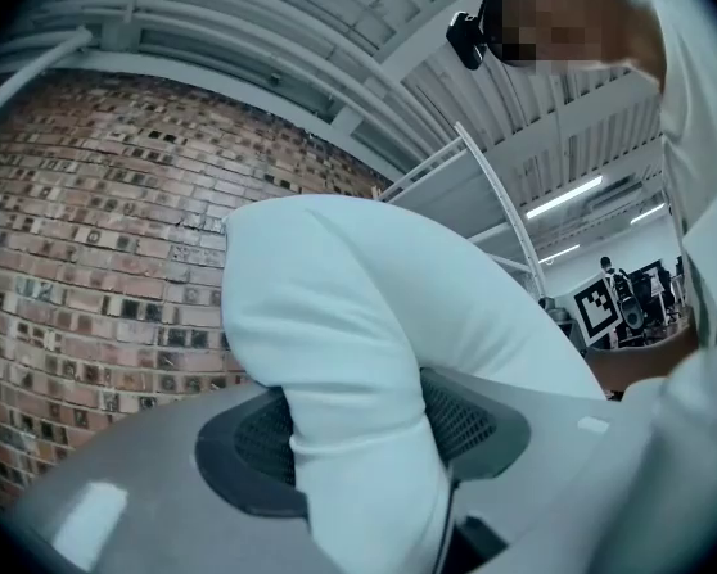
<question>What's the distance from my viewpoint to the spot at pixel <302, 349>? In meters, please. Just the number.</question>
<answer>0.085</answer>
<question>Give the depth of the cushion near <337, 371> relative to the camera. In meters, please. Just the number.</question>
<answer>0.082</answer>
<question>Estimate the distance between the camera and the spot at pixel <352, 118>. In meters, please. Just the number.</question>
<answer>1.154</answer>
